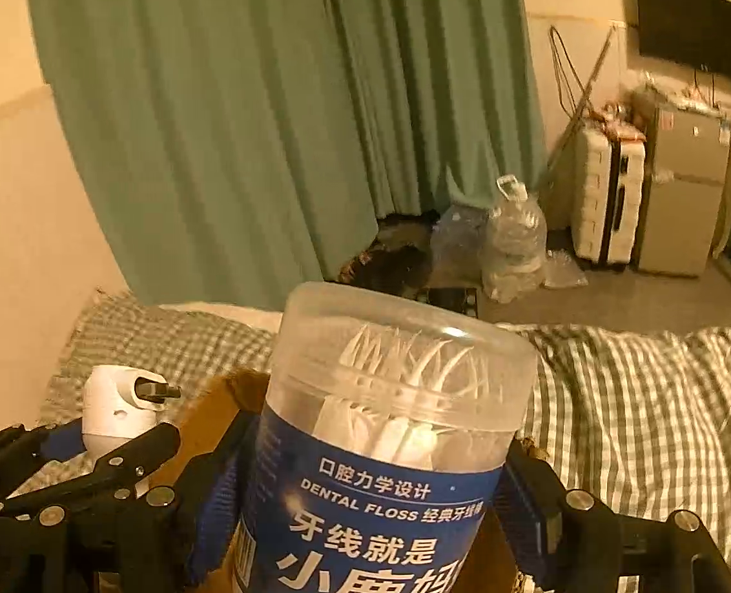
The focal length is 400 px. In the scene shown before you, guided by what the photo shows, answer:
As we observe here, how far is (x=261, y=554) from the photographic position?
0.075 m

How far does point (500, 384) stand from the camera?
0.079m

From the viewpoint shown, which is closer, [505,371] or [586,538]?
[586,538]

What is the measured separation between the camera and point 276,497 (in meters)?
0.075

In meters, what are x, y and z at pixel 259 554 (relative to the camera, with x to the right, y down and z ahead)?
(-0.025, 0.059, 0.075)

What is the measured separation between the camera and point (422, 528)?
70 millimetres

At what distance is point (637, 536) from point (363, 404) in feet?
0.226

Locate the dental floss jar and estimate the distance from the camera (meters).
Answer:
(370, 502), 0.069 meters

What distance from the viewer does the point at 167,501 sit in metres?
0.067

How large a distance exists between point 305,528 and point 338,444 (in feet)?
0.066

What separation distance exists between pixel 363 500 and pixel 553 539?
0.040 meters

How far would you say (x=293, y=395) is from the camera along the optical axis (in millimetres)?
79

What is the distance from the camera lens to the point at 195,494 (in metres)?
0.071

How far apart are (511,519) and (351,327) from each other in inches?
2.39

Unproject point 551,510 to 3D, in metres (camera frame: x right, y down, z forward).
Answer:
(0.039, 0.045, 0.069)

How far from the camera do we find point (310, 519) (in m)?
0.070

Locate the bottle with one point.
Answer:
[119, 406]
